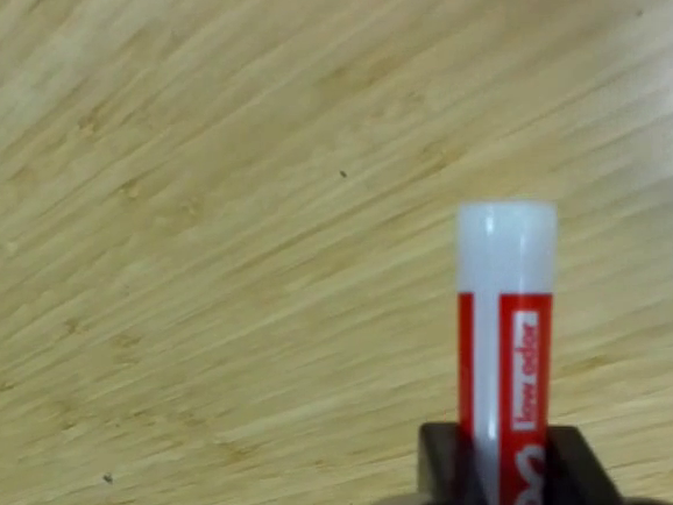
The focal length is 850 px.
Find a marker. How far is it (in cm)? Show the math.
Position in the image: (505, 228)
Edges: (459, 395), (547, 395)
Size in the image = 547 - 459 = 88 px
Physical size ≈ 1.6 cm
Depth = focal length · physical size / size in the image = 850 · 1.6 / 88 = 15.5 cm
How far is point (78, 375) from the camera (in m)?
0.376
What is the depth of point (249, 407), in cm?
35.7
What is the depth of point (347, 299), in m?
0.293
